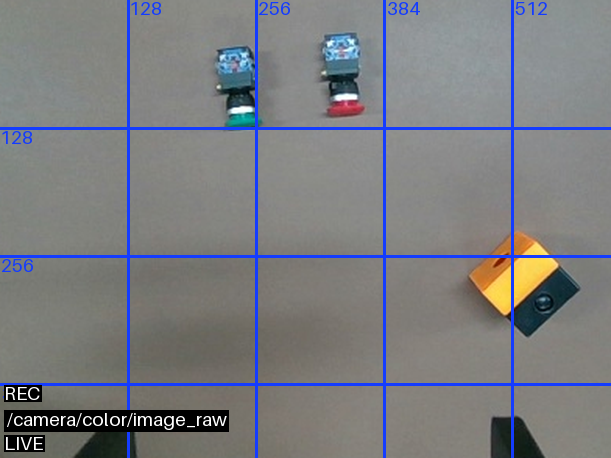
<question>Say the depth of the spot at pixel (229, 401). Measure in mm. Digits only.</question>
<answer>691</answer>
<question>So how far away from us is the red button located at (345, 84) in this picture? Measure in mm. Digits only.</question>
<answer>604</answer>
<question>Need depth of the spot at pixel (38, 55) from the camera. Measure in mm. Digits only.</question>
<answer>649</answer>
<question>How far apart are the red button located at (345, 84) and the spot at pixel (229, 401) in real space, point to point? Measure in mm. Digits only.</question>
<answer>371</answer>
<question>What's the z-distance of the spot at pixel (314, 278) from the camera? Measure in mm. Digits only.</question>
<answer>660</answer>
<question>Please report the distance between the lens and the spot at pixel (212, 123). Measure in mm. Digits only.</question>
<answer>644</answer>
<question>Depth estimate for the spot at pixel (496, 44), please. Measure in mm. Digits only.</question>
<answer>604</answer>
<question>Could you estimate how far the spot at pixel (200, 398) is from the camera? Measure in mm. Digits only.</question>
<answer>693</answer>
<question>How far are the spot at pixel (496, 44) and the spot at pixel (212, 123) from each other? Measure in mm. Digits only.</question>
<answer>308</answer>
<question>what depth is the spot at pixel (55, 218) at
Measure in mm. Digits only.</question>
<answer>675</answer>
